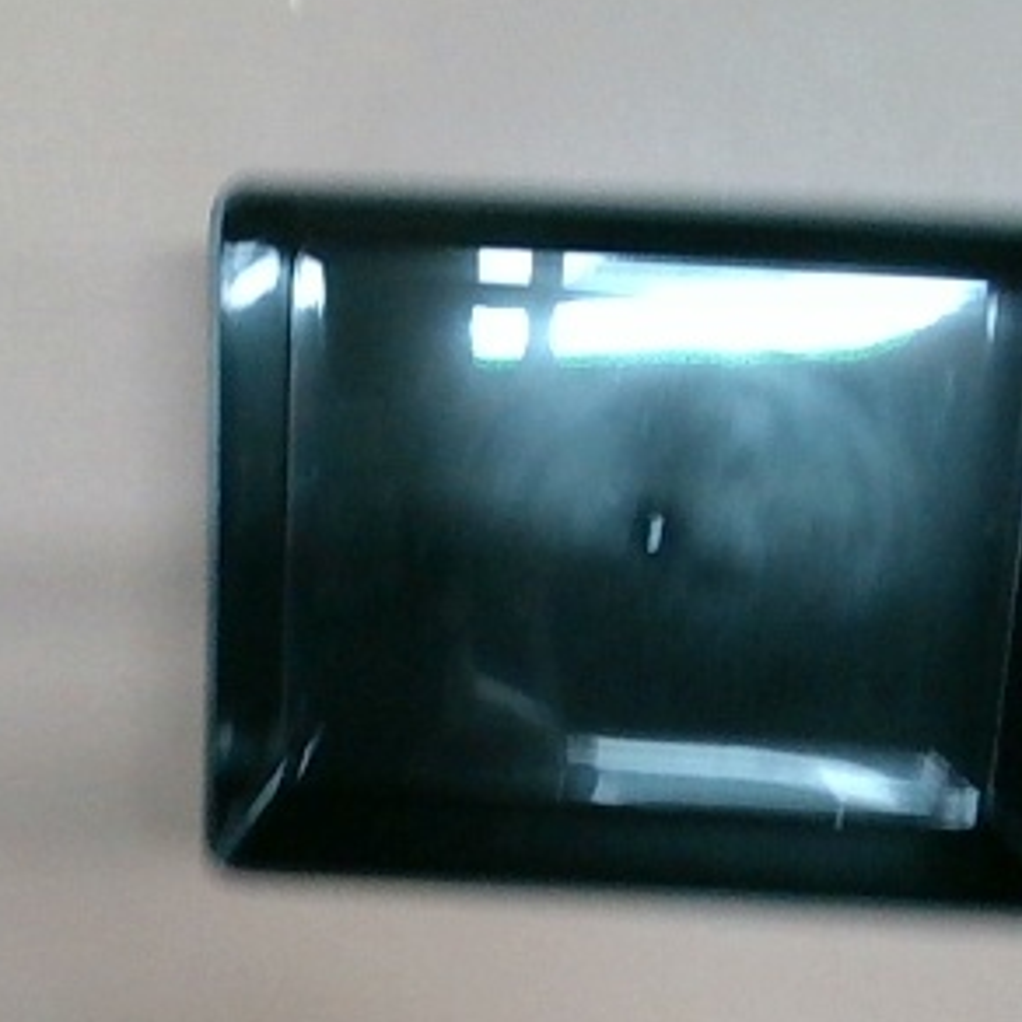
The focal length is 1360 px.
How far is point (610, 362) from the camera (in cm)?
54.4
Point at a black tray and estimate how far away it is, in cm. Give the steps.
Position in the image: (663, 547)
Edges: (668, 882), (703, 211)
Span in pixels = sqrt((703 - 668)**2 + (882 - 211)**2) = 672 px
True span ~ 26.5 cm
Distance = focal length * true span / span in pixels = 1360 * 26.5 / 672 = 53.6 cm
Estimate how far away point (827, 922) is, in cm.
58.6
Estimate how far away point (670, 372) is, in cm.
54.3
